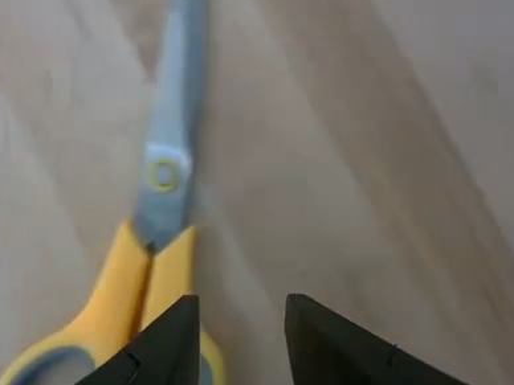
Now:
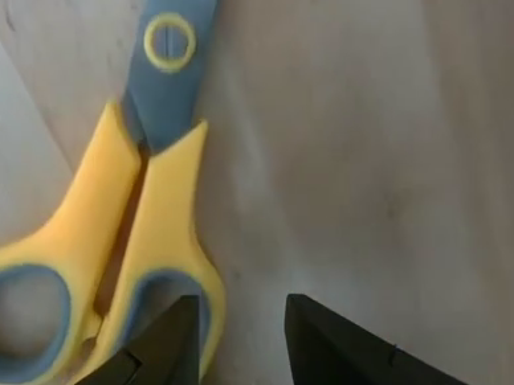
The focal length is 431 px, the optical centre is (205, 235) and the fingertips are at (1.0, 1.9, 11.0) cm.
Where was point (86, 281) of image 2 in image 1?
[108, 354]
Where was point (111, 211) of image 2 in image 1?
[128, 298]
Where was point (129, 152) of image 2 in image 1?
[139, 252]
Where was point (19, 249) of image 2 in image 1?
[56, 337]
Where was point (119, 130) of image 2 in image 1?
[132, 237]
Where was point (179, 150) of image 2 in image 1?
[176, 245]
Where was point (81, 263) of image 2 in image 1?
[104, 342]
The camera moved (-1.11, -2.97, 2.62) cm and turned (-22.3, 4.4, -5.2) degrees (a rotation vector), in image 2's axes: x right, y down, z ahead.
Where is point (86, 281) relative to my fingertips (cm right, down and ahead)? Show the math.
Same point in image 1: (108, 354)
Lens distortion: small
Without the rotation = (108, 354) rotated by (22.3, -4.4, 5.2) degrees = (72, 173)
Parallax in y = 173 - 281 = -108 px
Pixels from centre = 173 - 235 = -62 px
Depth = (focal length * move down - pixels from centre * move ahead) / parallax = (431 * (-2.97) - (-62) * 2.62) / (-108) = (-1280.07 - (-162.44)) / (-108) = -1117.63 / (-108) = 10.3 cm
Right of the camera = (x - centre x) * depth / focal length = (86 - 205) * 10.3 / 431 = -2.8 cm
Down from the camera = (y - centre y) * depth / focal length = (281 - 235) * 10.3 / 431 = 1.1 cm
From the fingertips = (right, down, depth) - fingertips = (-2.8, 1.1, 10.3) - (1.0, 1.9, 11.0) = (-3.8, -0.8, -0.7) cm
If I closed now, would that point be between the fingertips? maybe
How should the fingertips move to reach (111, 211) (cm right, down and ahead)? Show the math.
Same point in image 1: (128, 298)
Lens distortion: small
Without the rotation = (128, 298) rotated by (22.3, -4.4, 5.2) degrees = (93, 118)
Parallax in y = 118 - 211 = -93 px
Pixels from centre = 118 - 235 = -117 px
Depth = (focal length * move down - pixels from centre * move ahead) / parallax = (431 * (-2.97) - (-117) * 2.62) / (-93) = (-1280.07 - (-306.54)) / (-93) = -973.53 / (-93) = 10.5 cm
Right of the camera = (x - centre x) * depth / focal length = (111 - 205) * 10.5 / 431 = -2.3 cm
Down from the camera = (y - centre y) * depth / focal length = (211 - 235) * 10.5 / 431 = -0.6 cm
From the fingertips = (right, down, depth) - fingertips = (-2.3, -0.6, 10.5) - (1.0, 1.9, 11.0) = (-3.3, -2.5, -0.5) cm
If I closed now, would that point be between the fingertips? no
